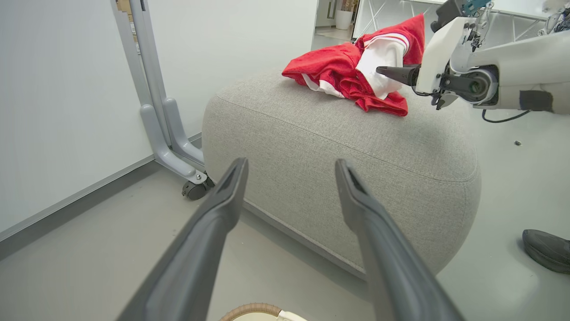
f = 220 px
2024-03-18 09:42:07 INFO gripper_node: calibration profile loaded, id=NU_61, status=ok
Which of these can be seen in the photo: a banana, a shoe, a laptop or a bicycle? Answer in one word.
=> Shoe
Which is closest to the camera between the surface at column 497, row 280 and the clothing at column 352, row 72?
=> The clothing at column 352, row 72
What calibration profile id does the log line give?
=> The calibration profile id is NU_61.
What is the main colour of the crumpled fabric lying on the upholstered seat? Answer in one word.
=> Red
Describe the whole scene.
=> A rounded, grey upholstered seat stands on a pale floor with a crumpled red and white cloth on top, and a robot arm reaches towards the cloth from the right. A metal stand on wheels is at the left, and a dark shoe is at the right edge. Two dark gripper fingers extend into view from the bottom.
